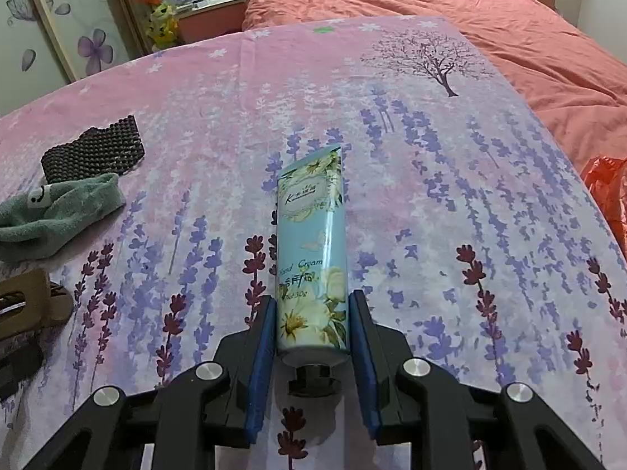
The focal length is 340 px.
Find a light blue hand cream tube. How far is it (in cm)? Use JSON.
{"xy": [312, 296], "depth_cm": 11.0}
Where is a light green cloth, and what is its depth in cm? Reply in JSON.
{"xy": [18, 231], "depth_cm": 15.1}
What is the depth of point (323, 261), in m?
0.12
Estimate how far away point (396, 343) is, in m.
0.09
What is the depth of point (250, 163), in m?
0.19
